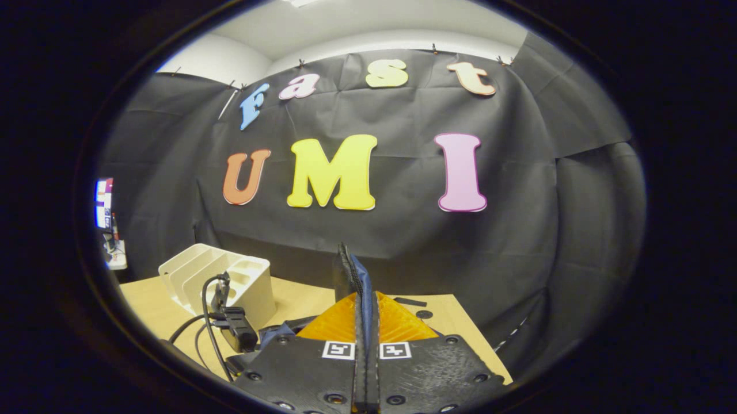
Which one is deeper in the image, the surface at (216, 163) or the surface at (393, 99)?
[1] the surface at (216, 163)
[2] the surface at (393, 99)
[1] the surface at (216, 163)
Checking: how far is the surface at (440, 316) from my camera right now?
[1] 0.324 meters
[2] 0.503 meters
[2] 0.503 meters
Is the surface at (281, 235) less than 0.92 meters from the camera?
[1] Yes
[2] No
[1] Yes
